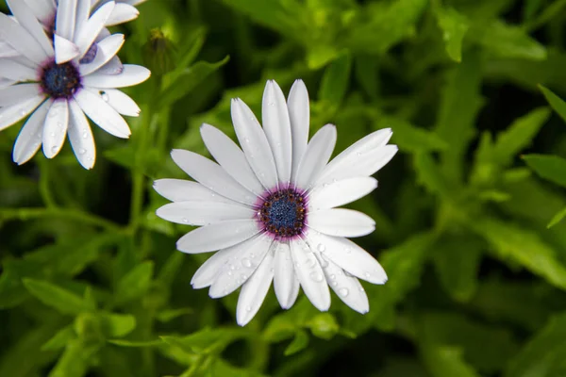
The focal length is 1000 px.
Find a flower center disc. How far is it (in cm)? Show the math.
Location: (284, 213)
Opposite edges: (276, 236), (291, 188)
Apparent span = sqrt((291 - 276)^2 + (236 - 188)^2) = 50 px
Real span: about 1.2 cm
Depth = focal length * real span / apparent span = 1000 * 1.2 / 50 = 24.0 cm
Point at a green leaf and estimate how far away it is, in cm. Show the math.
Location: (458, 114)
Opposite edges: (449, 179), (468, 54)
Apparent span = sqrt((468 - 449)^2 + (179 - 54)^2) = 126 px
Real span: about 3.9 cm
Depth = focal length * real span / apparent span = 1000 * 3.9 / 126 = 31.0 cm
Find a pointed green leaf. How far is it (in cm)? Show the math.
Location: (507, 40)
Opposite edges: (470, 28), (545, 54)
Apparent span = sqrt((545 - 470)^2 + (54 - 28)^2) = 79 px
Real span: about 2.4 cm
Depth = focal length * real span / apparent span = 1000 * 2.4 / 79 = 30.4 cm
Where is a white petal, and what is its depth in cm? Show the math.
Location: (277, 128)
Opposite edges: (270, 80), (286, 182)
Apparent span = sqrt((286 - 270)^2 + (182 - 80)^2) = 103 px
Real span: about 2.4 cm
Depth = focal length * real span / apparent span = 1000 * 2.4 / 103 = 23.3 cm
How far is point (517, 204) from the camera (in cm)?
32.0
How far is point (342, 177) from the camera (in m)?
0.23
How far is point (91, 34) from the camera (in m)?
0.24
